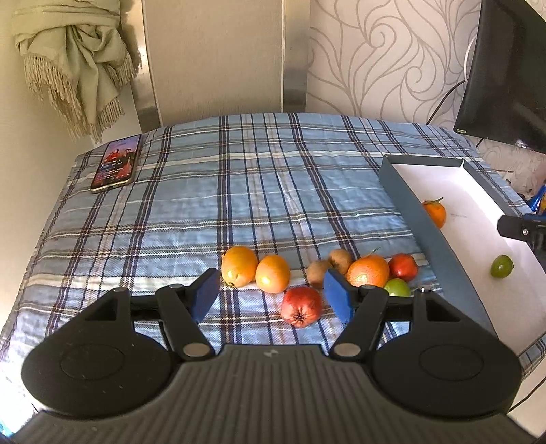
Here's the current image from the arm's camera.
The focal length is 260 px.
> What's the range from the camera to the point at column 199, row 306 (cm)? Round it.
The camera is 10 centimeters from the point at column 199, row 306.
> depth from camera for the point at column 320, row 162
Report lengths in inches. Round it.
The camera is 15 inches from the point at column 320, row 162.
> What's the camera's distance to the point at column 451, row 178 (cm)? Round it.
That's 34 centimeters.
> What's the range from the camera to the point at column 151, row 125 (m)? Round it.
Roughly 0.52 meters from the viewpoint.
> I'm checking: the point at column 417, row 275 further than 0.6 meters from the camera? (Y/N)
N
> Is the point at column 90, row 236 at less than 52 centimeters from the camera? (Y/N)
Y
